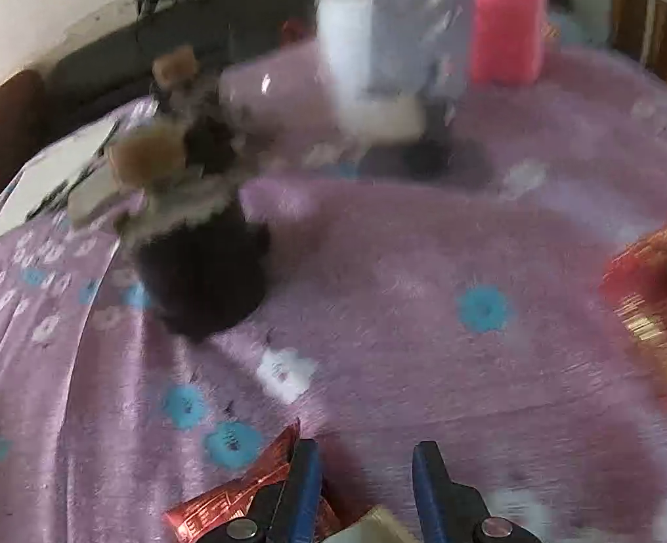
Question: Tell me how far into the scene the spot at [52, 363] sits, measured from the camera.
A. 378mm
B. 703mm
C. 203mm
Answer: C

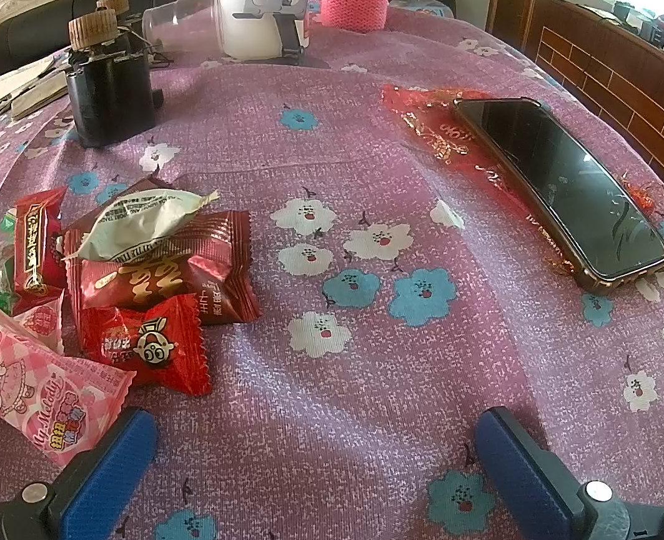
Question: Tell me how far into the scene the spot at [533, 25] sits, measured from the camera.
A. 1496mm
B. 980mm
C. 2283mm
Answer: B

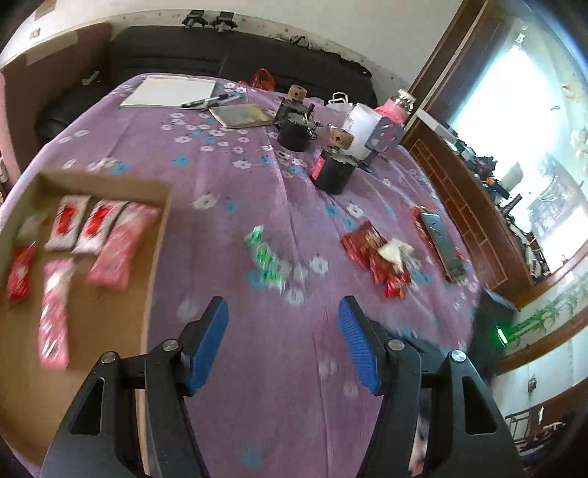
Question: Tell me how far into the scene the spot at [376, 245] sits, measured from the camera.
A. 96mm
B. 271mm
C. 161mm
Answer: B

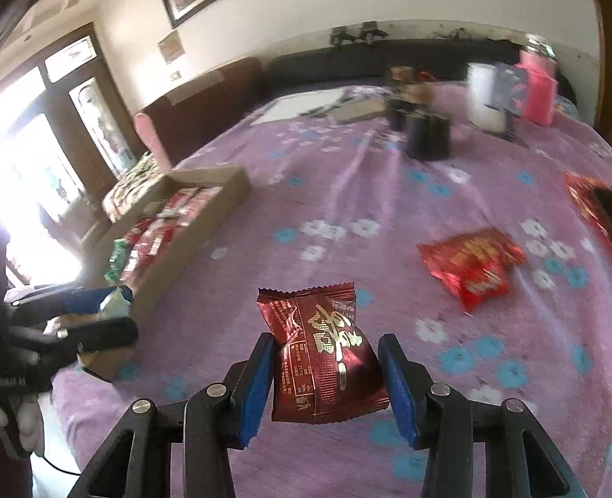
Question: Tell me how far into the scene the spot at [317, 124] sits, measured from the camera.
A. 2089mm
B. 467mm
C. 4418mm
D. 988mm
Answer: B

